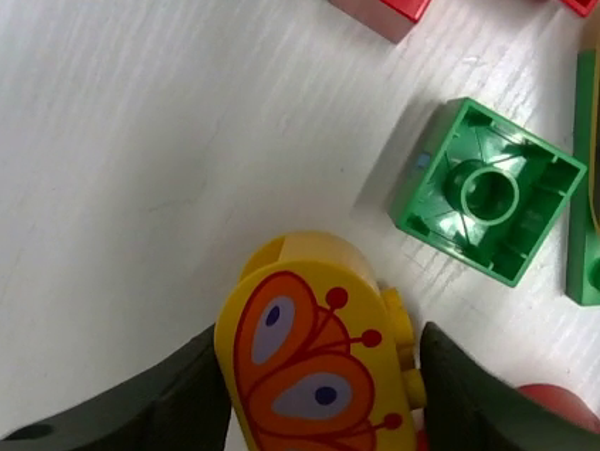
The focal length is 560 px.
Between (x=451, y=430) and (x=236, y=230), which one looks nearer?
(x=451, y=430)

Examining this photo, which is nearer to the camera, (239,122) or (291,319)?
(291,319)

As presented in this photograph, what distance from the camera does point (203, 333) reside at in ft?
0.437

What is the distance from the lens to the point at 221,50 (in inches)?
5.46

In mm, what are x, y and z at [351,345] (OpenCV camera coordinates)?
(11, 25, 112)

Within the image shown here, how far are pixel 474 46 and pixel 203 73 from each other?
0.066 meters

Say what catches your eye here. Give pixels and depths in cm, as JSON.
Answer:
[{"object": "yellow oval brick", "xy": [324, 392], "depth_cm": 11.5}, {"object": "upturned green square brick", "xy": [485, 192], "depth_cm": 12.8}]

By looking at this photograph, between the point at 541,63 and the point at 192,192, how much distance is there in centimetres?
9.3

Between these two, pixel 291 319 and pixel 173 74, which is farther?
pixel 173 74

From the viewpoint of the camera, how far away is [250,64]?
139mm

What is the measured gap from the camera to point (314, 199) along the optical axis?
0.473 ft

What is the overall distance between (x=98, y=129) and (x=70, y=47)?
0.064ft

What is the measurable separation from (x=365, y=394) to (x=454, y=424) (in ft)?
0.077

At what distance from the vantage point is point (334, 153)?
5.58 inches

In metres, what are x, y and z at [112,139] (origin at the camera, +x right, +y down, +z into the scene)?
(-0.046, -0.021, 0.144)

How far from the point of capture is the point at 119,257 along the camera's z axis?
14.9cm

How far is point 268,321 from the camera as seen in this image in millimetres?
114

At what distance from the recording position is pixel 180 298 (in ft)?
0.494
